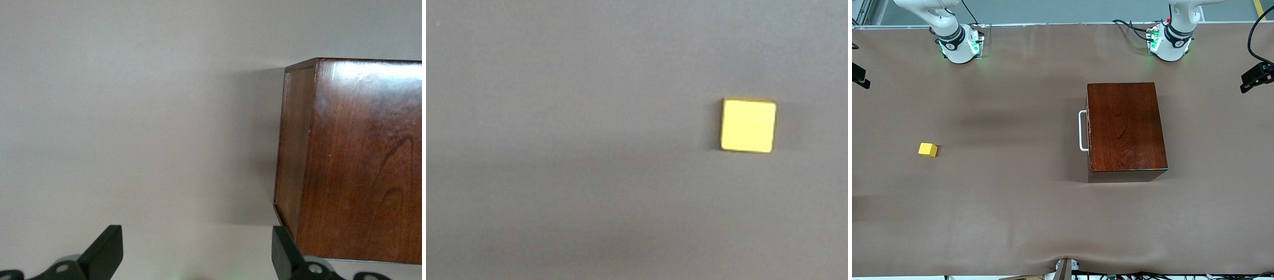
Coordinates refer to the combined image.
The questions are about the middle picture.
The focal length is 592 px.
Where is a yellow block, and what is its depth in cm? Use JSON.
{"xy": [748, 127], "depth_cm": 58.2}
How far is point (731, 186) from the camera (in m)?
0.639
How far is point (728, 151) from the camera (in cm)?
63.2
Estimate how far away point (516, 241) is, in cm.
65.5
